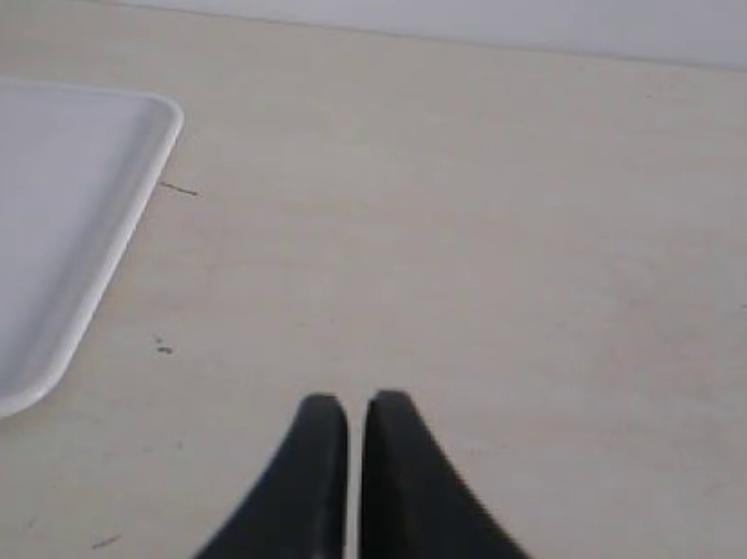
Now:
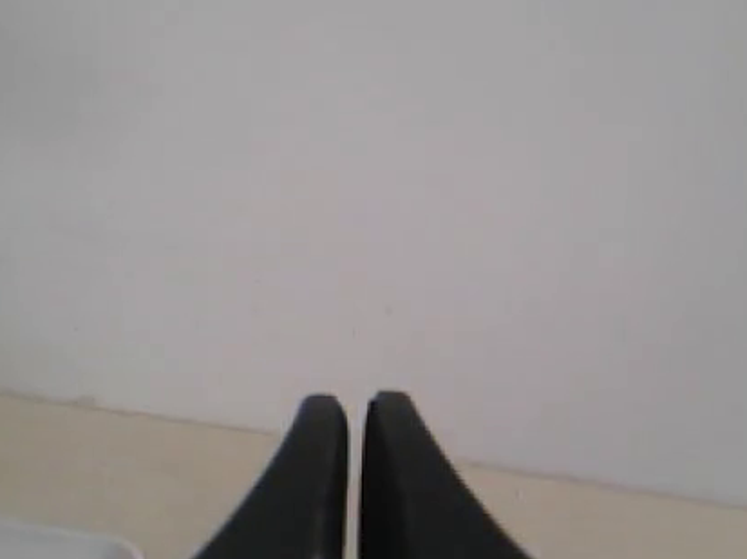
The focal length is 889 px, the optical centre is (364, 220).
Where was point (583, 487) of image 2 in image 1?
[656, 68]
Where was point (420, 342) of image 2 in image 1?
out of view
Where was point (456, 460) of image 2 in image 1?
[516, 45]
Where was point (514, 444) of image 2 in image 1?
[582, 21]
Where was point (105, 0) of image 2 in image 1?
out of view
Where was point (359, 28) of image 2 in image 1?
out of view
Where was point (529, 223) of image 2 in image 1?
out of view
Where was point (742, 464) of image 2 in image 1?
out of view
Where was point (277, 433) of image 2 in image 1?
[318, 23]
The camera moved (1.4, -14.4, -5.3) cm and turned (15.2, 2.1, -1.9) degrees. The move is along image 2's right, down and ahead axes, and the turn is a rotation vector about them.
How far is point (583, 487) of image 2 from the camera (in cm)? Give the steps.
In image 1: (656, 68)
Lens distortion: small
With the camera's turn undone = (656, 68) rotated by (-15.2, -2.1, 1.9) degrees = (619, 315)
Disparity in y = 315 - 487 = -172 px
Pixels from centre = 315 - 220 = 95 px
Depth = (focal length * move down - pixels from centre * move ahead) / disparity = (889 * (-14.4) - 95 * (-5.3)) / (-172) = (-12801.6 - (-503.5)) / (-172) = -12298.1 / (-172) = 71.5 cm
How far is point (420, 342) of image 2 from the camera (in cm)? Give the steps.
In image 1: out of view, so can't triangulate
Depth ~ 69.2 cm
